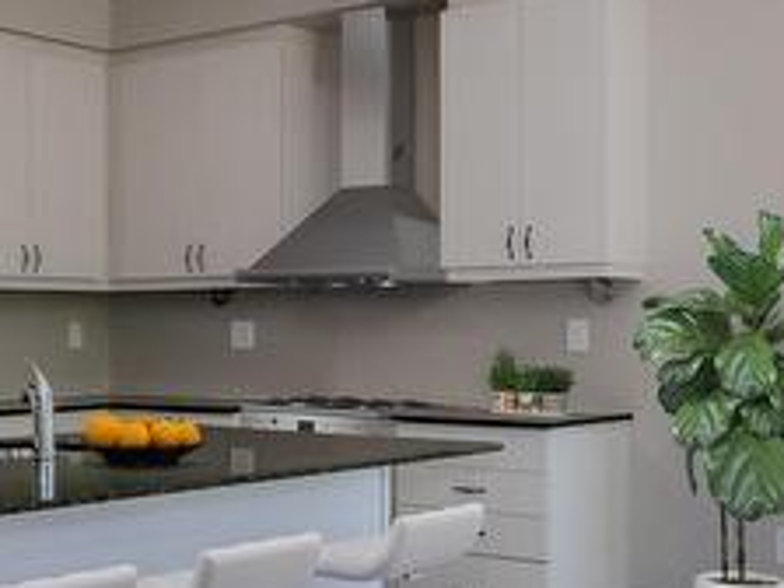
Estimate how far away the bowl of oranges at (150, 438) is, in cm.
346.1
